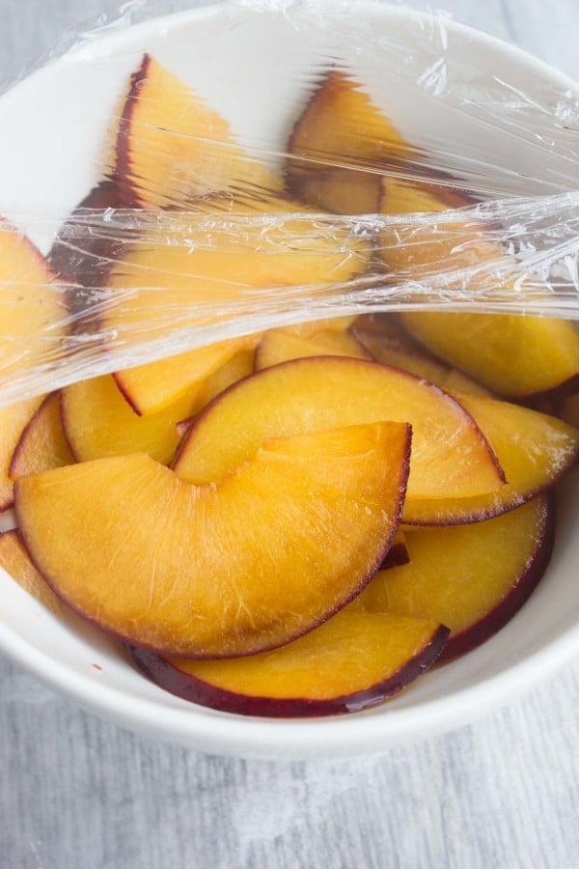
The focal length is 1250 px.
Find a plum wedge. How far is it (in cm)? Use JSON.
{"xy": [220, 539], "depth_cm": 18.2}
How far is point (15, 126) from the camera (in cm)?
21.1
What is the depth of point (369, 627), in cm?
18.4
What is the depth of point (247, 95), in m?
0.23
